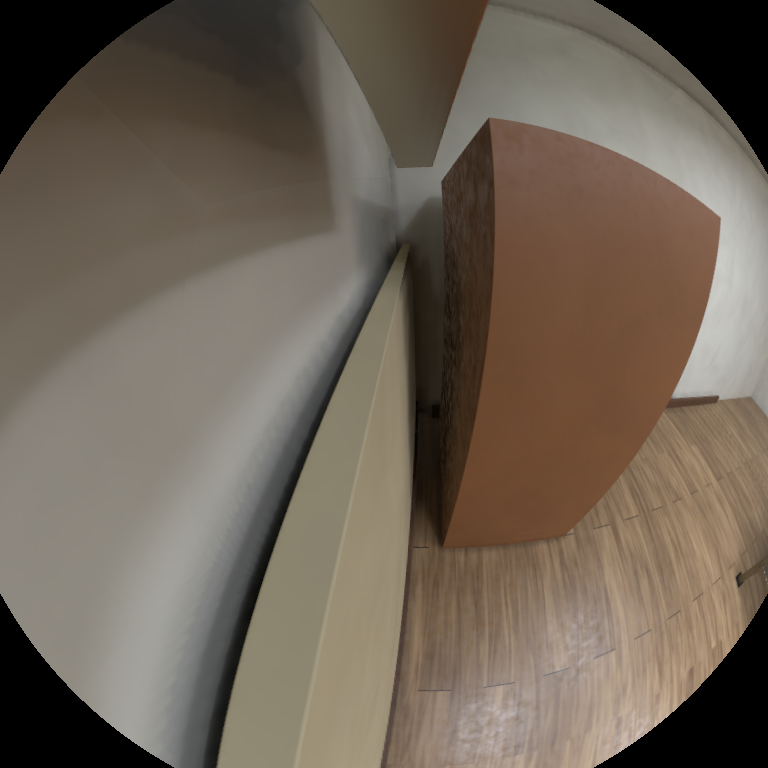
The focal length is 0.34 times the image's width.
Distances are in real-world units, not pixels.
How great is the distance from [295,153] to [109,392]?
279 mm

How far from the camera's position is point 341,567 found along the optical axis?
11.8 centimetres

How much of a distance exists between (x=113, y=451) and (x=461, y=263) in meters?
0.830

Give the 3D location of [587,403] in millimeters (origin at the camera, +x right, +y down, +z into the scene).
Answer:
(519, 50, 532)

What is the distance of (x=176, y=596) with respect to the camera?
0.075 m

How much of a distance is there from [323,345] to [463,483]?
2.151 feet

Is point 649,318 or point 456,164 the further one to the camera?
point 456,164

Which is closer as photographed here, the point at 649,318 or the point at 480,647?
the point at 649,318

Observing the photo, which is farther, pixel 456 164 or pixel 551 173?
pixel 456 164

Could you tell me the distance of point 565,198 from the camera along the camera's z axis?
295 millimetres

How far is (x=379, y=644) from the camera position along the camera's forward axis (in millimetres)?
234

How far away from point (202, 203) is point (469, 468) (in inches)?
31.07

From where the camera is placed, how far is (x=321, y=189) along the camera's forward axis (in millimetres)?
274

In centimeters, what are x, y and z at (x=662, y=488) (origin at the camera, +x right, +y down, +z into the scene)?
(199.7, 74.9, 101.1)

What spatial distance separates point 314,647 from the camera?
75 mm

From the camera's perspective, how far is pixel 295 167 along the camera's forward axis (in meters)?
0.199

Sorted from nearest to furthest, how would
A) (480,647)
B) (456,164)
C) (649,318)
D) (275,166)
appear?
(275,166) < (649,318) < (456,164) < (480,647)

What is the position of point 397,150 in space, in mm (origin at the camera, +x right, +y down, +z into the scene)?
(12, -212, 173)

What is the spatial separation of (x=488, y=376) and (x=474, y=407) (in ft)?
0.363

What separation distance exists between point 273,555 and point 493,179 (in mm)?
521

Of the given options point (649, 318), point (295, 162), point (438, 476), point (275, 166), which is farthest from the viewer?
point (438, 476)

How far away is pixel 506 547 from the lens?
1076 mm

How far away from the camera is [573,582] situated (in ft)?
2.657
